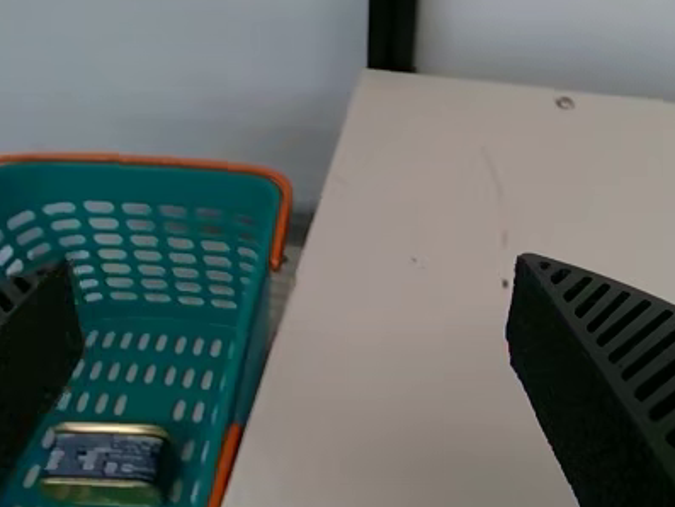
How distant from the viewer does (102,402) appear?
1.978 ft

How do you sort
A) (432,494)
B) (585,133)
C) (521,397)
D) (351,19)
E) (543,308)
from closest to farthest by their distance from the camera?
(543,308) → (432,494) → (521,397) → (585,133) → (351,19)

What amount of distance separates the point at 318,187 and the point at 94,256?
0.249 m

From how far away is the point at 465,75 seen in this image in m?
0.595

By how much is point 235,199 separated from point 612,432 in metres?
0.490

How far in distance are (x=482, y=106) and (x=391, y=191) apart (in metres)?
0.125

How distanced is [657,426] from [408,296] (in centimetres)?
31.8

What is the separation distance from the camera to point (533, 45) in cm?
56.6

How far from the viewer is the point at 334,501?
31.5cm

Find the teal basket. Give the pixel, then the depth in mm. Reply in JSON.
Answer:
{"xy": [184, 397], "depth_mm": 606}

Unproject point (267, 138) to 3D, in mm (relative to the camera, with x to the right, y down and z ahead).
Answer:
(-73, -120, 699)

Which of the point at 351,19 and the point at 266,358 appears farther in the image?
the point at 351,19

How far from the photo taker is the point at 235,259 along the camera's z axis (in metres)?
0.604

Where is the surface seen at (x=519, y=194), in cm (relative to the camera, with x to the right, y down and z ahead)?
(12.6, -4.0, 45.9)

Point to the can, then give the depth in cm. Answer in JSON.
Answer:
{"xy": [111, 465], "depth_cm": 50.0}

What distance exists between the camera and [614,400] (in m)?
0.088

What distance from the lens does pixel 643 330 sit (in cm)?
9.7

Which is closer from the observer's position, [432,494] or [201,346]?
[432,494]

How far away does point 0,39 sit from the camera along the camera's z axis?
657mm
